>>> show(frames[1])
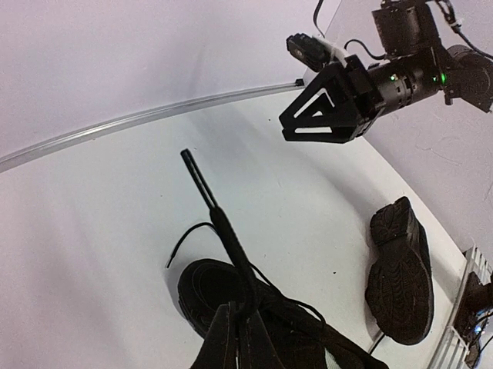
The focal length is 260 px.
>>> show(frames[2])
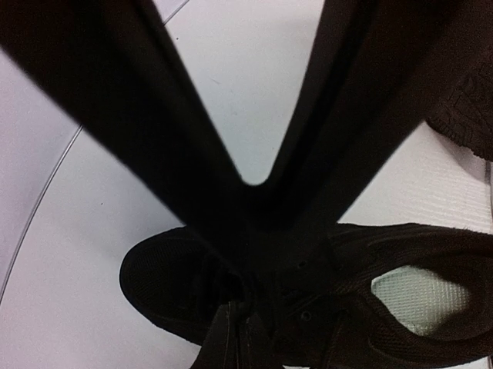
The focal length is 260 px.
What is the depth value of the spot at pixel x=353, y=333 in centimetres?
9

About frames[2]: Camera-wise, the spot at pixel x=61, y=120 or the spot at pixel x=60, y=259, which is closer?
spot at pixel x=60, y=259

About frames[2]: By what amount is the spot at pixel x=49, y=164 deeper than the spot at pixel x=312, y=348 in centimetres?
31

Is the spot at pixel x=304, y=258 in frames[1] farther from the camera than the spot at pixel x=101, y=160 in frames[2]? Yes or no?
Yes.

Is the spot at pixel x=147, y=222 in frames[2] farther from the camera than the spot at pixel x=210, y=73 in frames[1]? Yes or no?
No.

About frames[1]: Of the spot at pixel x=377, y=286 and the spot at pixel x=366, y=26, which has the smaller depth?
spot at pixel x=377, y=286

